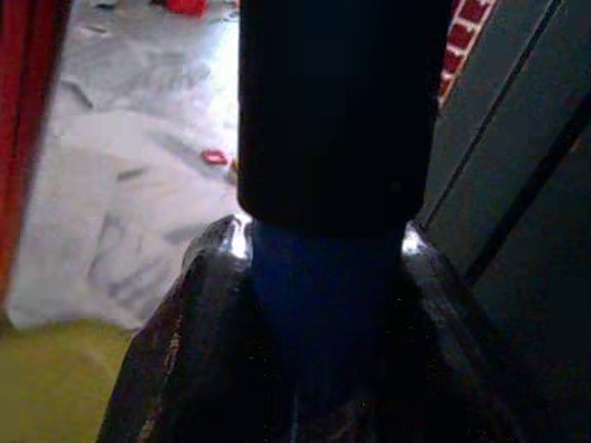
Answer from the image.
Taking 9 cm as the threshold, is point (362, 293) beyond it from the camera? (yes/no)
no
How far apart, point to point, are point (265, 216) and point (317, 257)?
Point (265, 216) and point (317, 257) sit about 0.8 cm from each other.
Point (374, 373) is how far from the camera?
From where the picture was taken, point (374, 373) is about 7.1 cm away.
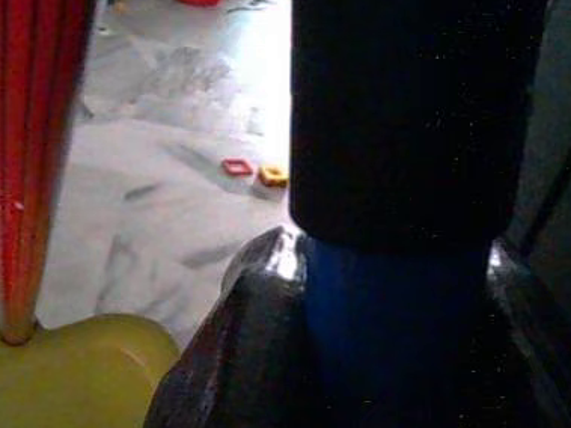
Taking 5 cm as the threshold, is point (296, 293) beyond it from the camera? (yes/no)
yes
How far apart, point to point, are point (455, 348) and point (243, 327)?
Point (455, 348) and point (243, 327) sit about 2.3 cm from each other.
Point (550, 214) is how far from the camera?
From where the picture was taken, point (550, 214) is about 47.5 cm away.
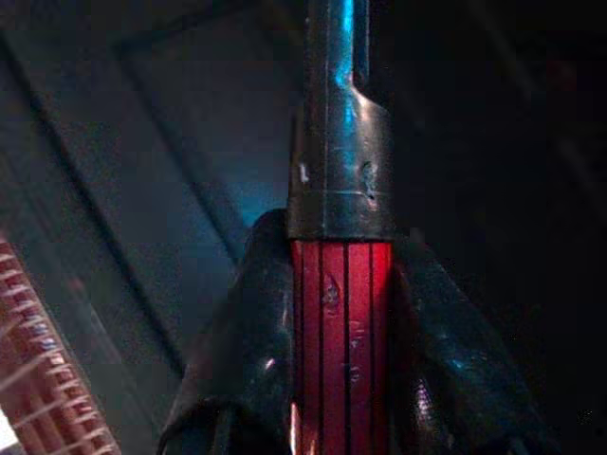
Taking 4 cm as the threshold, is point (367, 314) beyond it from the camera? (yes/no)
yes
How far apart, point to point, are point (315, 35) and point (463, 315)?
Point (315, 35) and point (463, 315) sit about 5.6 cm from each other.
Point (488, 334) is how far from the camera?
From where the picture was taken, point (488, 334) is about 6.2 cm away.
